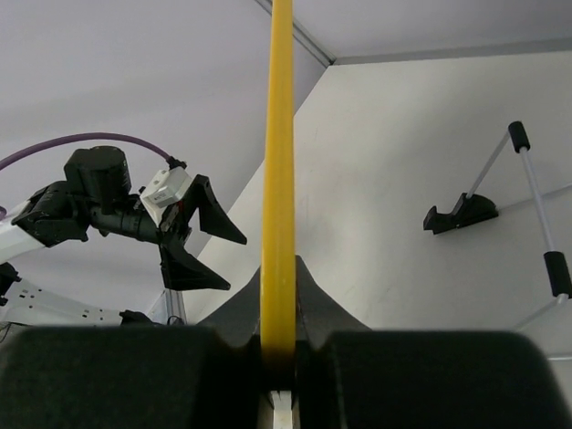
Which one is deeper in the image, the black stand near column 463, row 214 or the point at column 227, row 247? The point at column 227, row 247.
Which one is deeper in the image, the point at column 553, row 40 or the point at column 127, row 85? The point at column 127, row 85.
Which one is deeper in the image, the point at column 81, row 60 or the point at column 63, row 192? The point at column 81, row 60.
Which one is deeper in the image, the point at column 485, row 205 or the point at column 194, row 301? The point at column 194, row 301.
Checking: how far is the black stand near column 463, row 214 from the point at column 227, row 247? 579 mm.
